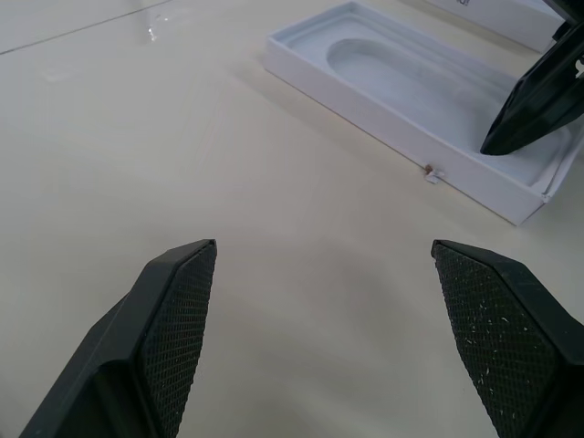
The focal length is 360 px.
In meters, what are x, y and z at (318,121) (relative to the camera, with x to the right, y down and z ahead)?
(0.016, -0.060, 0.221)

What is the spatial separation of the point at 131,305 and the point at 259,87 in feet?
0.65

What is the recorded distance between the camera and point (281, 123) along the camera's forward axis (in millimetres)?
216

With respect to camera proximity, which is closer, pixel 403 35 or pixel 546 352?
pixel 546 352

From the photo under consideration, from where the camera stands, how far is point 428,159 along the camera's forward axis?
200mm

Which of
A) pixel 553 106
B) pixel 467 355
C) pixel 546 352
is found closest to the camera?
pixel 546 352

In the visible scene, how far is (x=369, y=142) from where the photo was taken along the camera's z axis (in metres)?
0.21

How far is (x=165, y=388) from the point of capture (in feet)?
0.21

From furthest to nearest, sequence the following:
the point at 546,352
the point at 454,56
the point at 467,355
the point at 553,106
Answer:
1. the point at 454,56
2. the point at 553,106
3. the point at 467,355
4. the point at 546,352

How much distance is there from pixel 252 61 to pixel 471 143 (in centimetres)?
15.5

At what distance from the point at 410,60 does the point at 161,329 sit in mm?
255

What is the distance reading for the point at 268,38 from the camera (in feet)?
0.75

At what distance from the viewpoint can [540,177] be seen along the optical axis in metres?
0.20

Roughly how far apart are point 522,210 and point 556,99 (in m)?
0.06

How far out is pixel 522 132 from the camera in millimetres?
185

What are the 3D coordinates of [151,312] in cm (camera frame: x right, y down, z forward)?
(-2.5, 1.6, 6.3)

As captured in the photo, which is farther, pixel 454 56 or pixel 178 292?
pixel 454 56

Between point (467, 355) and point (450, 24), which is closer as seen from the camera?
point (467, 355)

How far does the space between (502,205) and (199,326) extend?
16.9cm

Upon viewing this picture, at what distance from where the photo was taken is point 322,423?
98mm

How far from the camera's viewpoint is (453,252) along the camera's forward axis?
0.302 ft

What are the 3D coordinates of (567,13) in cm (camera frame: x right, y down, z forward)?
(13.9, -10.5, 17.9)

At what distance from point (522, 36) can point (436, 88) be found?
0.446ft
